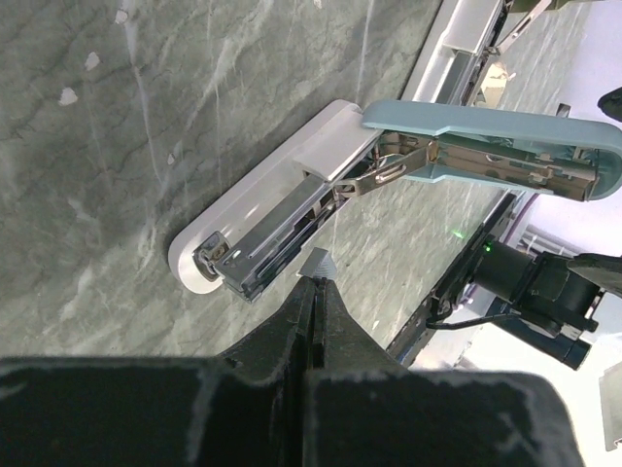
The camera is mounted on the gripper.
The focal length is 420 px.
From the lens, the spot at pixel (x=96, y=325) is about 0.146m away.
The range from the camera to the spot at pixel (x=581, y=234) is 0.739m.
Between the spot at pixel (x=155, y=64) and the spot at pixel (x=275, y=307), the one closer to the camera is the spot at pixel (x=155, y=64).
